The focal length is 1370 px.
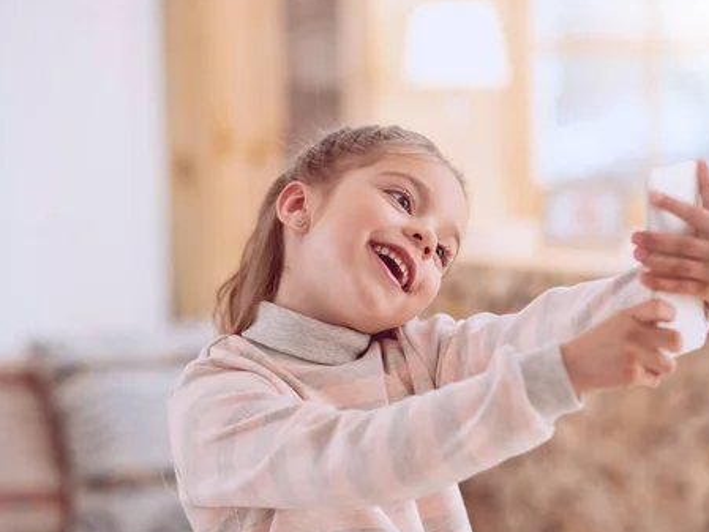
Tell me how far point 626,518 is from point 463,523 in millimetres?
1986

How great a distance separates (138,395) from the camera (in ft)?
10.0

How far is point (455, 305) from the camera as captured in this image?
320 centimetres

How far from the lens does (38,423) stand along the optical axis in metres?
3.10

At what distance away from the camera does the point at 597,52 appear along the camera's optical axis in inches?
139

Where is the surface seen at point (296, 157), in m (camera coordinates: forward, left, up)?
(1.01, 0.04, 0.08)

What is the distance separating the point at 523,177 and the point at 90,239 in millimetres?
1235

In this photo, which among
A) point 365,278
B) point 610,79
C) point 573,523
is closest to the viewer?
point 365,278

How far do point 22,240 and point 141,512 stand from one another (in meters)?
1.07

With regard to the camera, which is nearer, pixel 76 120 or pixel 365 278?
pixel 365 278

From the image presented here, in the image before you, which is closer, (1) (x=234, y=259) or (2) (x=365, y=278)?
(2) (x=365, y=278)

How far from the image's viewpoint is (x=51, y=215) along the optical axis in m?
3.82

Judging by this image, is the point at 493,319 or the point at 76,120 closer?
the point at 493,319

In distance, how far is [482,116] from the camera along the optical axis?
3.74m

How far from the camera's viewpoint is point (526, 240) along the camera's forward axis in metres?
3.37

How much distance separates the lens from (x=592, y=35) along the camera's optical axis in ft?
11.6

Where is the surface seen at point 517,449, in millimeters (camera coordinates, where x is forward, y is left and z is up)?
(736, -88, -99)

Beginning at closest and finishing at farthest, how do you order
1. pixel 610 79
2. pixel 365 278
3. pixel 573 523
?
pixel 365 278, pixel 573 523, pixel 610 79

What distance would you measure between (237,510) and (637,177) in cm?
277

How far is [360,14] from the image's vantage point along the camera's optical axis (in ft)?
12.1

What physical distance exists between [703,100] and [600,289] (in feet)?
8.51

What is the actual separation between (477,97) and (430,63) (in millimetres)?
353

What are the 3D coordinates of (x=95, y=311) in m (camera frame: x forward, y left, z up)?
(3.95, 0.74, -0.13)
